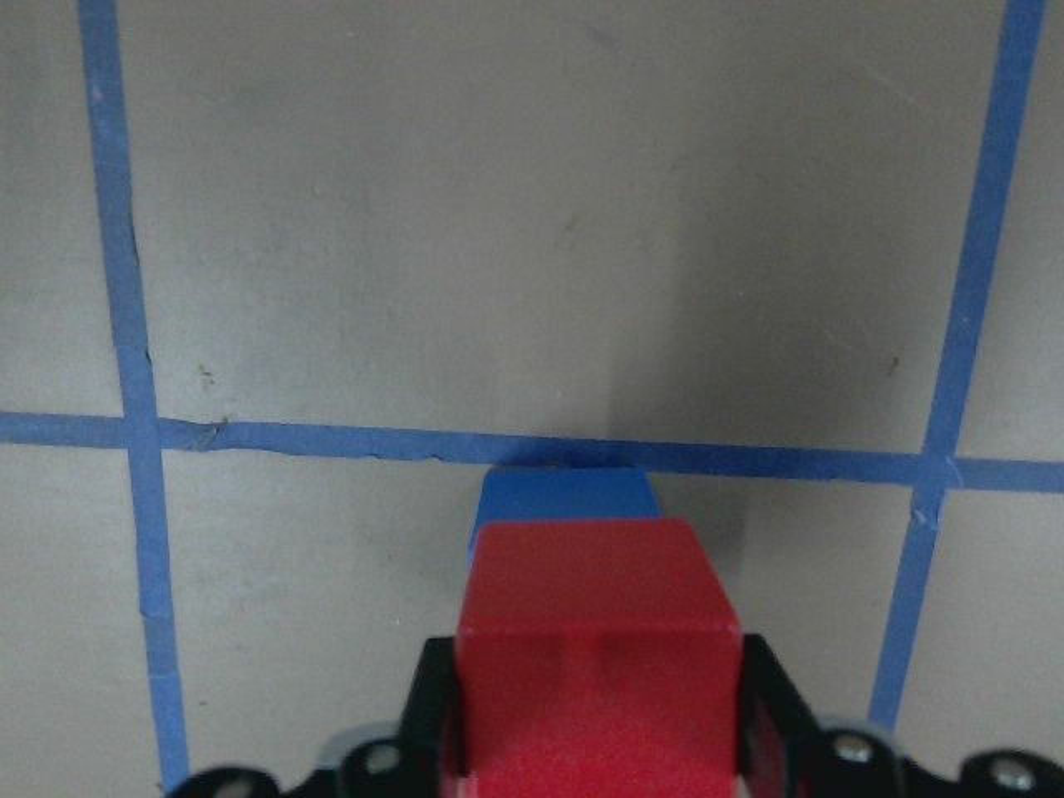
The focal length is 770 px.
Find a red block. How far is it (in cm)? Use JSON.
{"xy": [600, 652], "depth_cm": 13.7}
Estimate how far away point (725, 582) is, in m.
0.24
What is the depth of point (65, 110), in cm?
20.5
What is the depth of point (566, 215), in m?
0.21
